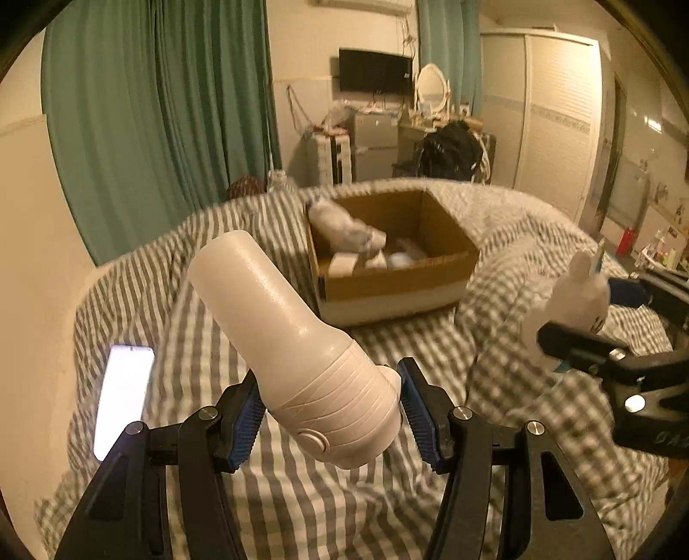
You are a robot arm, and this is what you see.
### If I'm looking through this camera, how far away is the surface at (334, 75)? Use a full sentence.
The z-distance from the camera to the surface at (334, 75) is 67.3 inches.

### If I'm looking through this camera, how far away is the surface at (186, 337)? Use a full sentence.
The z-distance from the camera to the surface at (186, 337) is 9.1 inches.

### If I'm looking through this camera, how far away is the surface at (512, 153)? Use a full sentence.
The z-distance from the camera to the surface at (512, 153) is 80.4 inches.

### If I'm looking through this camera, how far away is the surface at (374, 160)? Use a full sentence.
The z-distance from the camera to the surface at (374, 160) is 76.9 inches.

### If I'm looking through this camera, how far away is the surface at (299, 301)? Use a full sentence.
The z-distance from the camera to the surface at (299, 301) is 3.9 inches.

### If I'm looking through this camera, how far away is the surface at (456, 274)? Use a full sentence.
The z-distance from the camera to the surface at (456, 274) is 12.7 inches.

